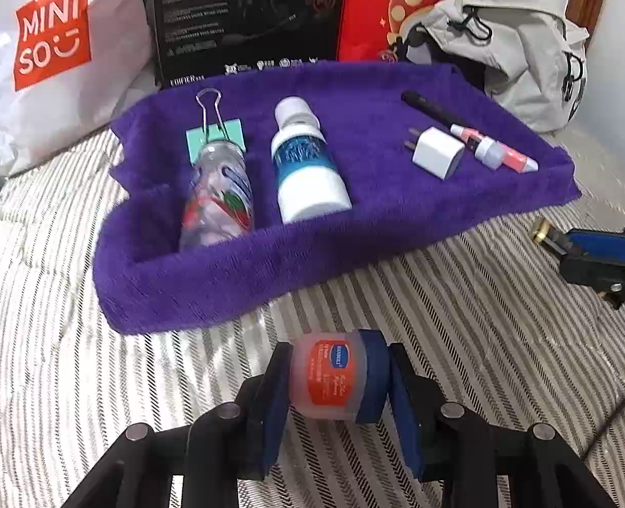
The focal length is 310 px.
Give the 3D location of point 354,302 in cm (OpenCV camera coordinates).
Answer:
(2.1, 2.4, 15.3)

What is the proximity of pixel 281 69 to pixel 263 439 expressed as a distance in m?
0.293

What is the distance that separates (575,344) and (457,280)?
0.091 meters

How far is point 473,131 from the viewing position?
0.239 metres

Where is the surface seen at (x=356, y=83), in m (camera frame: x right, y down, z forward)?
(0.042, -0.177, 0.288)

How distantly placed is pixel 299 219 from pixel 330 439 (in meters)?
0.094

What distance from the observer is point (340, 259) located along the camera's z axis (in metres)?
0.152

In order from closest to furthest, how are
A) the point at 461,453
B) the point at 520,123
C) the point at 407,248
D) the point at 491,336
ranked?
the point at 461,453 → the point at 491,336 → the point at 407,248 → the point at 520,123

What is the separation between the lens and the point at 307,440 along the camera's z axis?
112 mm

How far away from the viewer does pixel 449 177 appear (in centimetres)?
21.3

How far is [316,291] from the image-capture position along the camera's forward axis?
0.514 ft

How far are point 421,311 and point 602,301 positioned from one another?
156 millimetres

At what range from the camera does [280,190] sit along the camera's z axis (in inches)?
6.14

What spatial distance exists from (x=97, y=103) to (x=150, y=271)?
9.80 inches

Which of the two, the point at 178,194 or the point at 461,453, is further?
the point at 178,194

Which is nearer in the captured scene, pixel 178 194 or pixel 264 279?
pixel 264 279

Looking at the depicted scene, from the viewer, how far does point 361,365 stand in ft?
0.336

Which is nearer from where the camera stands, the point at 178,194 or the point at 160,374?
the point at 160,374

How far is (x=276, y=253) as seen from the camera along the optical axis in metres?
0.134

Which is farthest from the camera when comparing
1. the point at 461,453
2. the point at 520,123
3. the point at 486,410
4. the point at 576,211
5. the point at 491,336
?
the point at 520,123

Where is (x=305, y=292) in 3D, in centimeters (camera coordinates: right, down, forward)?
(-0.4, 1.9, 15.6)

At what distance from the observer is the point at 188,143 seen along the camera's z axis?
0.224 metres

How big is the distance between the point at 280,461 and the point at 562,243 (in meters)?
0.188
